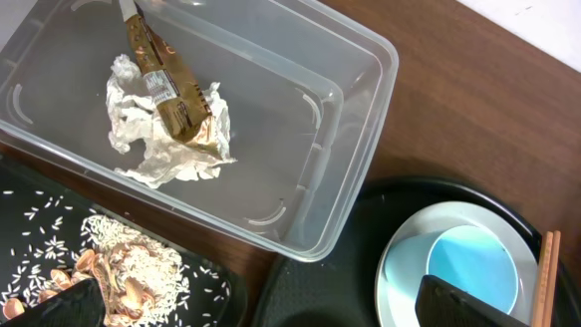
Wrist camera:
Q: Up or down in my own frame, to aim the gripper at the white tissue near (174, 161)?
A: down
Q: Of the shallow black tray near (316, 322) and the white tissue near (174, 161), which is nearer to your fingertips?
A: white tissue
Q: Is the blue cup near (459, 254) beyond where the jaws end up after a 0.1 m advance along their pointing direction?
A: yes
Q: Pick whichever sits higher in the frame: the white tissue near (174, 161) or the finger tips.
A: the white tissue near (174, 161)
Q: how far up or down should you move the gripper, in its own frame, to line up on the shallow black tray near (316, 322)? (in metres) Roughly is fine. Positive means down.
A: 0.19
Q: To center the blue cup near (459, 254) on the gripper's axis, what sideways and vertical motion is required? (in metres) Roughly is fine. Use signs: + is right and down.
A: [0.17, 0.11]
